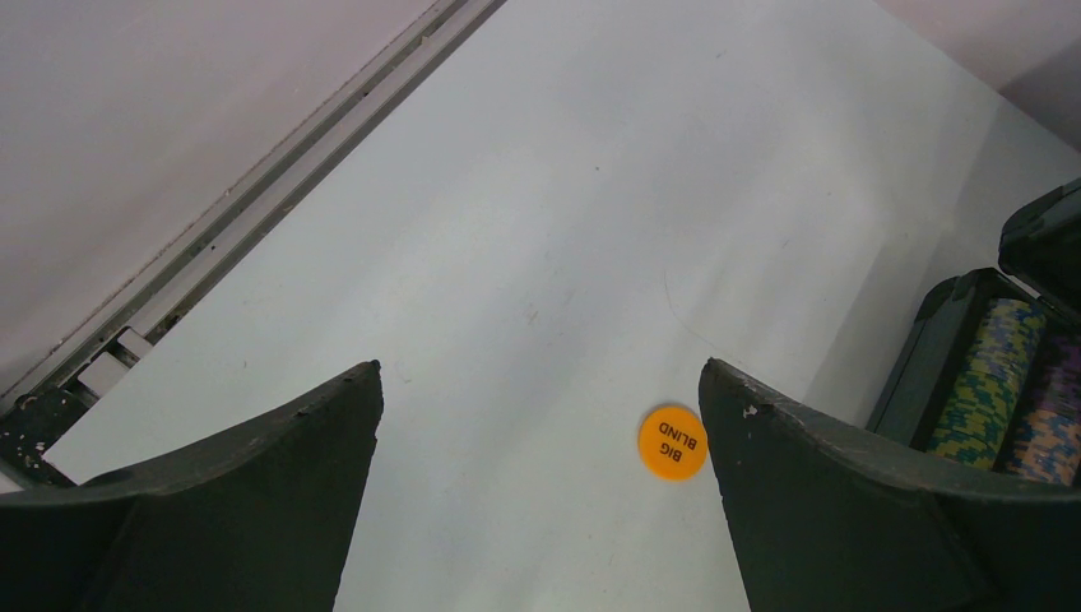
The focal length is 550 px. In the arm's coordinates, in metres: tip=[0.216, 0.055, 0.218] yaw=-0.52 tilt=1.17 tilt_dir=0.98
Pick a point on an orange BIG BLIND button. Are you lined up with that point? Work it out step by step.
Orange BIG BLIND button: pixel (673, 449)
Going straight down, the gripper lands at: (483, 430)
Offset right in the image ≈ 0.127 m
Offset up in the image ≈ -0.011 m
Image right, in the arm's axes = (cos(yaw), sin(yaw)) = (cos(-0.52), sin(-0.52)) = (0.868, -0.497)
Image up, in the arm's axes = (-sin(yaw), cos(yaw)) = (0.497, 0.868)
Move = offset right × image right + offset up × image up = 0.127 × (0.868, -0.497) + (-0.011) × (0.497, 0.868) = (0.105, -0.073) m
New position = tip + move = (0.216, 0.055) + (0.105, -0.073) = (0.321, -0.018) m
Length of the move = √(0.105² + (-0.073)²) = 0.128 m
Lined up (within 0.02 m)? 0.128 ≥ 0.02, so no
